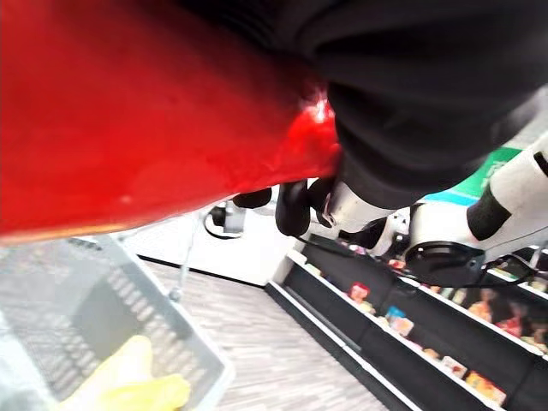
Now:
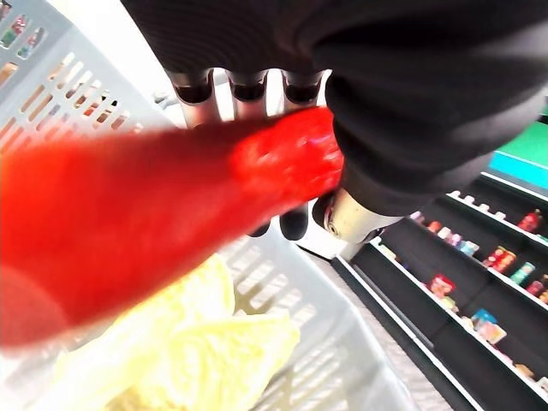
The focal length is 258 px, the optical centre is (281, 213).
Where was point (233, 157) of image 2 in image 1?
moved
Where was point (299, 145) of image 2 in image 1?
moved
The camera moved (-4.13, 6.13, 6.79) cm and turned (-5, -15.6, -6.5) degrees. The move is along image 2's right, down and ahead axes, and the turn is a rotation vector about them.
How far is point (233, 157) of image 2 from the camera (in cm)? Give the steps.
Same point in image 1: it moved, so can't triangulate
Depth by eye ≈ 9.3 cm
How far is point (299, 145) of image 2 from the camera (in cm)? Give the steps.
Same point in image 1: it moved, so can't triangulate
Depth by eye ≈ 10.1 cm
